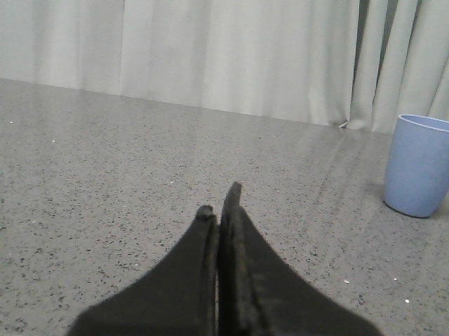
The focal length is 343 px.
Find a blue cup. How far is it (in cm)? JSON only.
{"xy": [418, 166], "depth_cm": 37.1}
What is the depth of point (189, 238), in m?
0.095
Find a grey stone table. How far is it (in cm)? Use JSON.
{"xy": [141, 196], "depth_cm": 34.7}
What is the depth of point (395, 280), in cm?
27.8
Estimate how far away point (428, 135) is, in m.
0.356
